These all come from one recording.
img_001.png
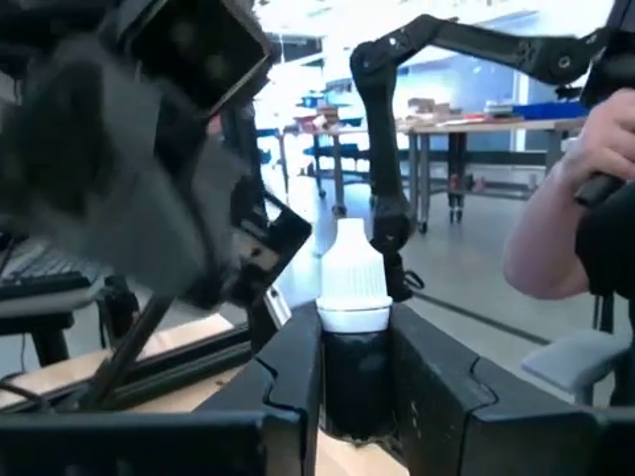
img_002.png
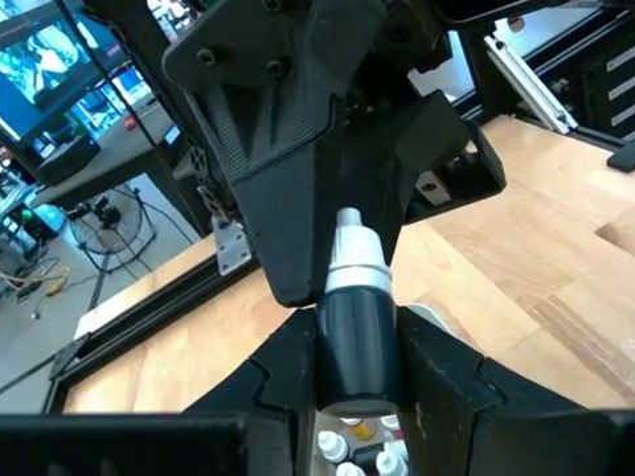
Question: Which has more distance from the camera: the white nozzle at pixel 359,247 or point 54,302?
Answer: Point 54,302

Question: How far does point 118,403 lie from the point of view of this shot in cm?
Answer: 51.7 cm

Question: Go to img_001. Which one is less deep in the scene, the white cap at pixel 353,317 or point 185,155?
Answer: The white cap at pixel 353,317

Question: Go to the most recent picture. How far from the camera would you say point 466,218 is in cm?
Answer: 46.8 cm

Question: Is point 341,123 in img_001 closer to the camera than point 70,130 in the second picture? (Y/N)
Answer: N

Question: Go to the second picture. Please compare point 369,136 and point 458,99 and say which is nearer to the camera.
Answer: Point 369,136

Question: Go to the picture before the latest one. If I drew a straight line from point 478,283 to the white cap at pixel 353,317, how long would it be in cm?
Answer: 288.8 cm

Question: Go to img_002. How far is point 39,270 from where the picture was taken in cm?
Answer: 377.9 cm

